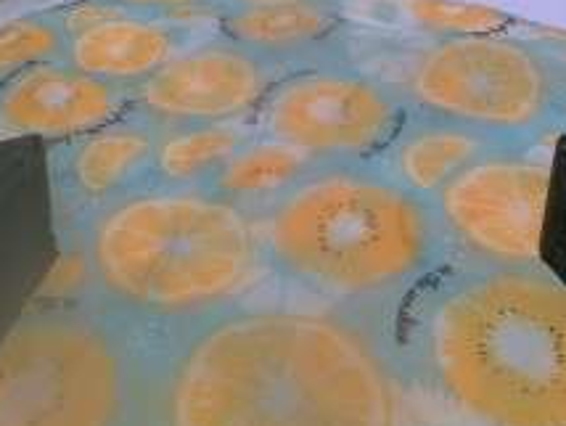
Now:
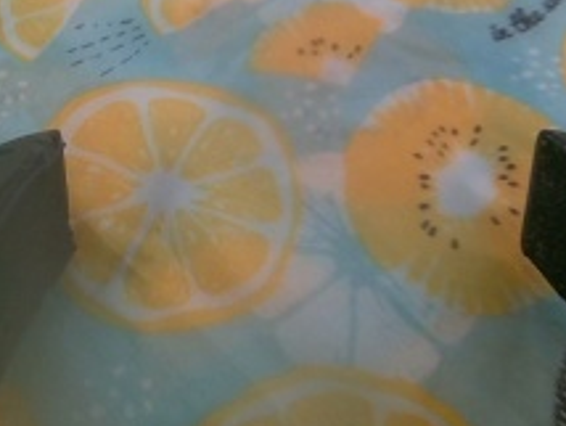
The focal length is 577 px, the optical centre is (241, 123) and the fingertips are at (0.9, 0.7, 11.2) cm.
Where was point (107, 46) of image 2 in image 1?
[139, 182]
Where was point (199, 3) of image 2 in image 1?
[191, 159]
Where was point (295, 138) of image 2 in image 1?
[247, 215]
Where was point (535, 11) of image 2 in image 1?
[384, 141]
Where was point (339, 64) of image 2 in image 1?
[271, 178]
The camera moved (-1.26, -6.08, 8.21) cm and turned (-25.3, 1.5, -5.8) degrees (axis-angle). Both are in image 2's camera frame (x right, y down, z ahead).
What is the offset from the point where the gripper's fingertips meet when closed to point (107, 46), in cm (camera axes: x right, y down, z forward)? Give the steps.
Match in image 1: (139, 182)
Lens distortion: small
Corrected for the turn = (139, 182) rotated by (25.3, -1.5, 5.8) degrees = (124, -93)
Parallax in y = -93 − 46 = -139 px
Pixels from centre = -93 − 123 = -216 px
Depth = (focal length × move down − pixels from centre × move ahead) / parallax = (577 × (-6.08) − (-216) × 8.21) / (-139) = (-3508.16 − (-1773.36)) / (-139) = -1734.8 / (-139) = 12.5 cm
Right of the camera = (x − centre x) × depth / focal length = (107 − 241) × 12.5 / 577 = -2.9 cm
Down from the camera = (y − centre y) × depth / focal length = (46 − 123) × 12.5 / 577 = -1.7 cm
From the fingertips = (right, down, depth) − fingertips = (-2.9, -1.7, 12.5) − (0.9, 0.7, 11.2) = (-3.8, -2.4, 1.3) cm
Is that point where the fingertips would close? no
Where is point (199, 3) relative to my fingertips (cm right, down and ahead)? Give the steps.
Match in image 1: (191, 159)
Lens distortion: small
Corrected for the turn = (191, 159) rotated by (25.3, -1.5, 5.8) degrees = (181, -114)
Parallax in y = -114 − 3 = -117 px
Pixels from centre = -114 − 123 = -237 px
Depth = (focal length × move down − pixels from centre × move ahead) / parallax = (577 × (-6.08) − (-237) × 8.21) / (-117) = (-3508.16 − (-1945.77)) / (-117) = -1562.39 / (-117) = 13.4 cm
Right of the camera = (x − centre x) × depth / focal length = (199 − 241) × 13.4 / 577 = -1.0 cm
Down from the camera = (y − centre y) × depth / focal length = (3 − 123) × 13.4 / 577 = -2.8 cm
From the fingertips = (right, down, depth) − fingertips = (-1.0, -2.8, 13.4) − (0.9, 0.7, 11.2) = (-1.9, -3.5, 2.2) cm
Is that point where the fingertips would close? no
